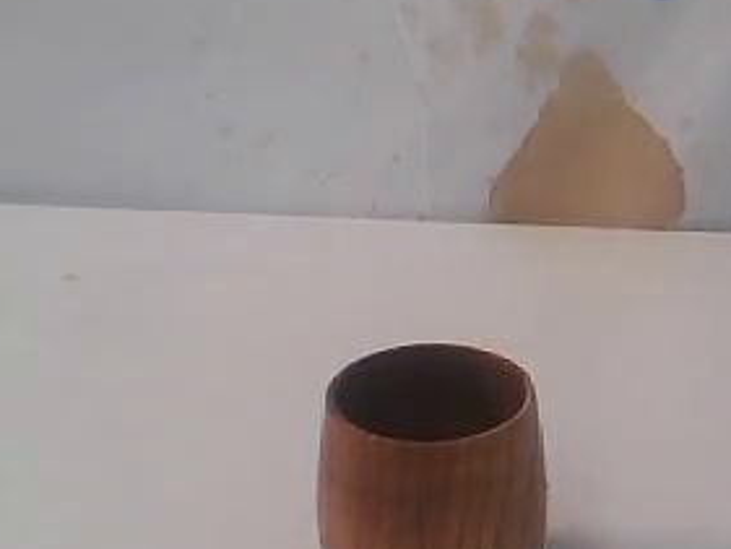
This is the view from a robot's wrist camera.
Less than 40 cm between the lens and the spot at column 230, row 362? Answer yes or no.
No.
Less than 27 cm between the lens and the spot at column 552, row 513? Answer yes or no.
No.
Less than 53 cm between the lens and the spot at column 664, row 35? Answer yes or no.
No.
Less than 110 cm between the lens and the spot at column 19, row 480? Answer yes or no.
Yes.
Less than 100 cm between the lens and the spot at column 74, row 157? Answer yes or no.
Yes.
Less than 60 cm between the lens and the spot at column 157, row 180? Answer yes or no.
No.
